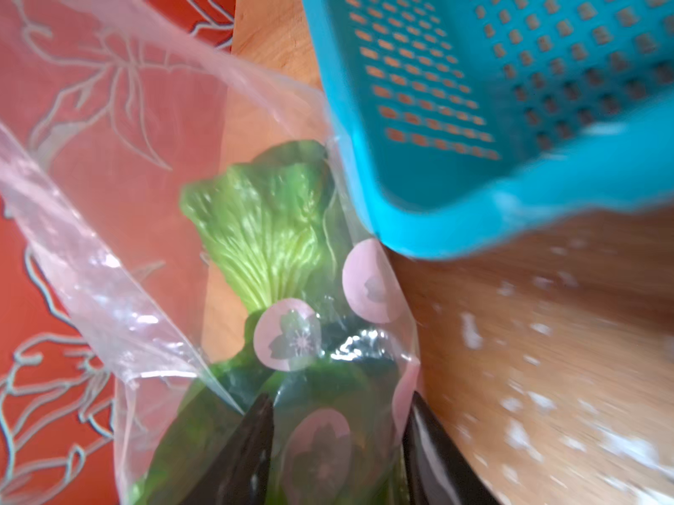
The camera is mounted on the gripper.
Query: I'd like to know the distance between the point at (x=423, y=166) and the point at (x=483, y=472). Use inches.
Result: The point at (x=423, y=166) and the point at (x=483, y=472) sit about 6.7 inches from each other.
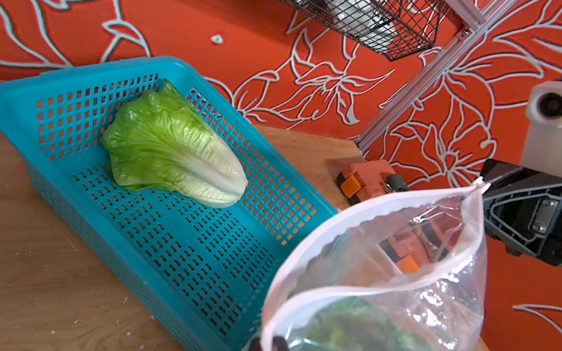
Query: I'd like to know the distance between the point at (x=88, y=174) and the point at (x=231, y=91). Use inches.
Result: The point at (x=88, y=174) and the point at (x=231, y=91) sit about 11.9 inches from each other.
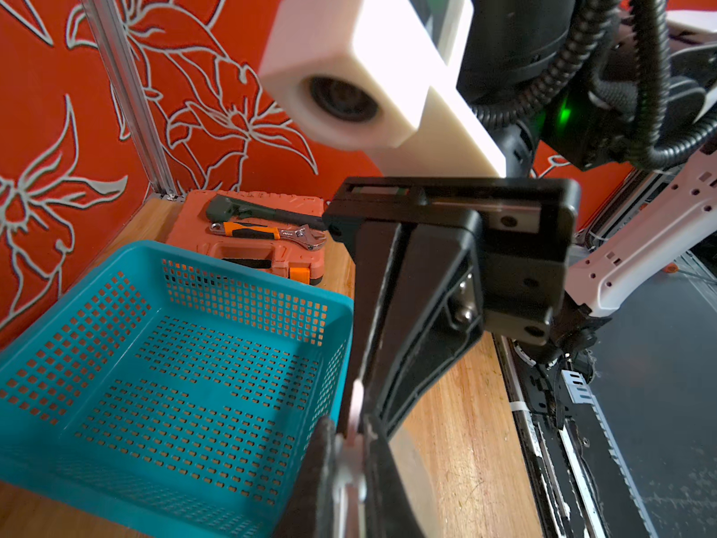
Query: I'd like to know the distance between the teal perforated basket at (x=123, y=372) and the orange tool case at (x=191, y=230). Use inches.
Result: The teal perforated basket at (x=123, y=372) and the orange tool case at (x=191, y=230) sit about 8.9 inches from each other.
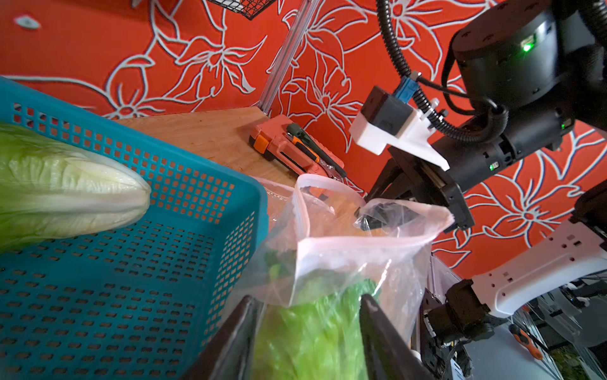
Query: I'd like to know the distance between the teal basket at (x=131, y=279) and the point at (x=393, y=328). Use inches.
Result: The teal basket at (x=131, y=279) and the point at (x=393, y=328) sit about 12.3 inches from each other.
